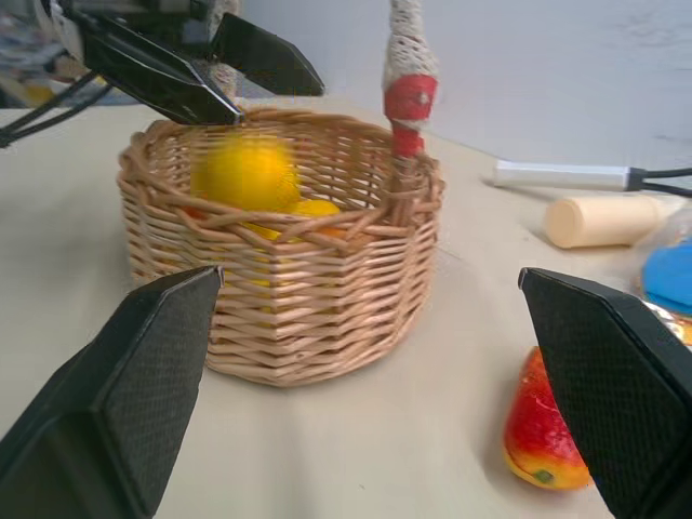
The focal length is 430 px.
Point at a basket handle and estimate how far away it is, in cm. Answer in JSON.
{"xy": [409, 85], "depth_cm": 17.1}
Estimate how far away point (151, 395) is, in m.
0.065
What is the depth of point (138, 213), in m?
0.202
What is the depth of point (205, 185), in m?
0.265
